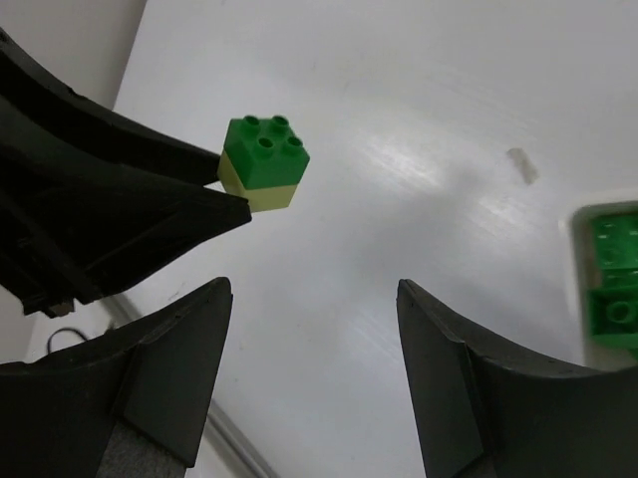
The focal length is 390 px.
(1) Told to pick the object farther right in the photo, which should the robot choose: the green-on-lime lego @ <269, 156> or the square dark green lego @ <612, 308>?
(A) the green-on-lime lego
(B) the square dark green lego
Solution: (B)
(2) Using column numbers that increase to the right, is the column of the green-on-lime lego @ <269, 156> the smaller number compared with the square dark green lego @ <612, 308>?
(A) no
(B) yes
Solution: (B)
